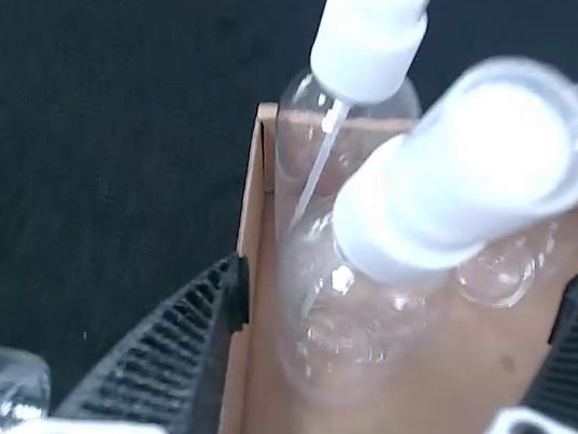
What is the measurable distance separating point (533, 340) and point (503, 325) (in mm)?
12

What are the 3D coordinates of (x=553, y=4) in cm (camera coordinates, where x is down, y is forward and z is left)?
(-13.0, 29.4, -16.2)

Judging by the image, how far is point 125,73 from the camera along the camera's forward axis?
26.5 cm

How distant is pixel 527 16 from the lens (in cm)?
28.9

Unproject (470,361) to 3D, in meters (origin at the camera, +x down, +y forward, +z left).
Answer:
(0.055, 0.187, -0.069)

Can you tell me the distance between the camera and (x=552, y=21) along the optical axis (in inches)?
11.30

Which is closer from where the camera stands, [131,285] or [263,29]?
[131,285]

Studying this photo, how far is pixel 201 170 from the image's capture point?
235mm

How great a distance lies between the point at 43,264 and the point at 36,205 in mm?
31

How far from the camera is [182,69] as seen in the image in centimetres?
26.7

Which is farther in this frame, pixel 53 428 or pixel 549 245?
pixel 549 245

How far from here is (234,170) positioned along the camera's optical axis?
235 millimetres

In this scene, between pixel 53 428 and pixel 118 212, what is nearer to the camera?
pixel 53 428

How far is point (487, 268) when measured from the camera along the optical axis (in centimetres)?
20.3

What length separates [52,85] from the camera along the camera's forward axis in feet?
0.854

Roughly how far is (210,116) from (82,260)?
0.308ft
